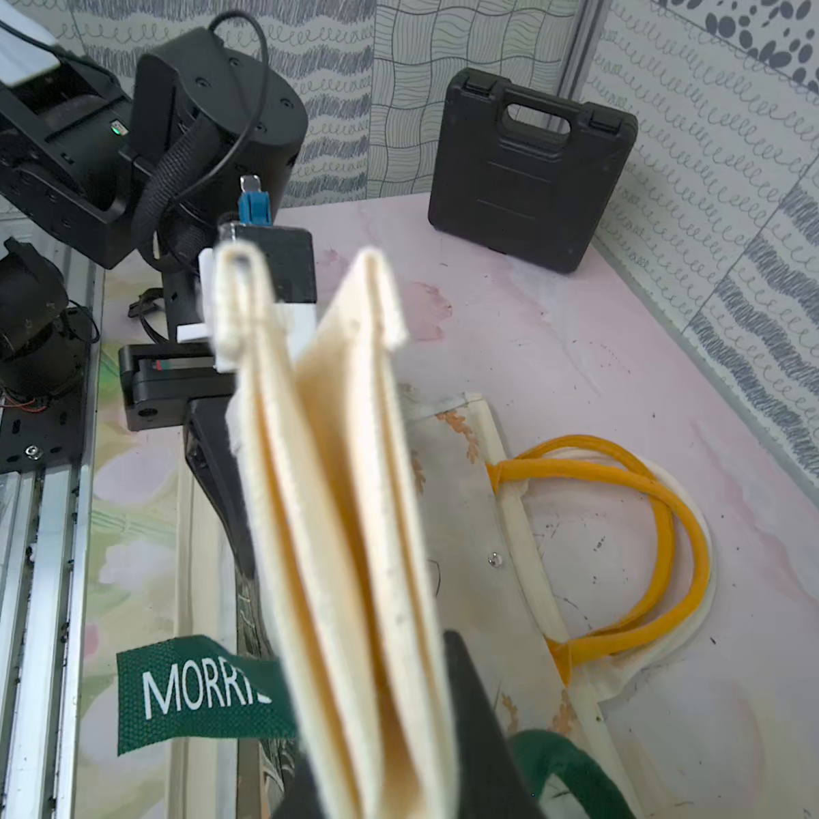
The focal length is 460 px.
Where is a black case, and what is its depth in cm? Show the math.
Location: (524, 183)
Edges: (438, 147), (609, 197)
Apparent size = sqrt((609 - 438)^2 + (197 - 147)^2) = 178 px
Actual size: about 22.6 cm
Distance = focal length * actual size / apparent size = 460 * 22.6 / 178 = 58.4 cm
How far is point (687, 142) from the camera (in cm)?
58.9
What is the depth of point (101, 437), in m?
0.459
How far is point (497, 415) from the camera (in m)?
0.518
